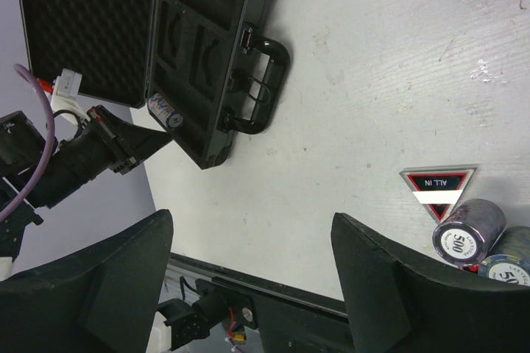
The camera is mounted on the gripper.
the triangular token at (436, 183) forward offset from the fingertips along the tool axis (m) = 0.12
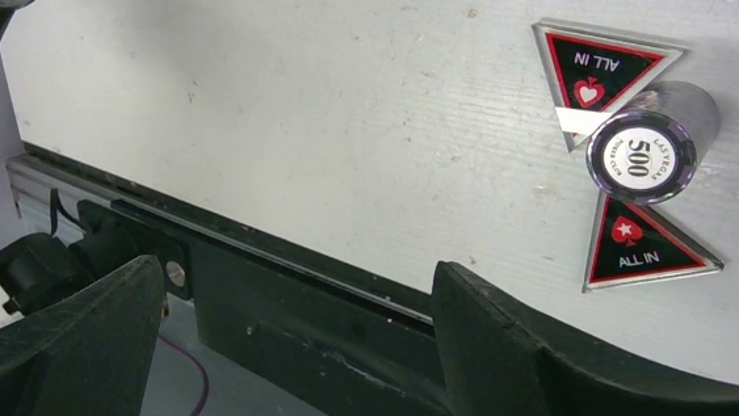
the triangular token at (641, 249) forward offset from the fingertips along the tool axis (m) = 0.09
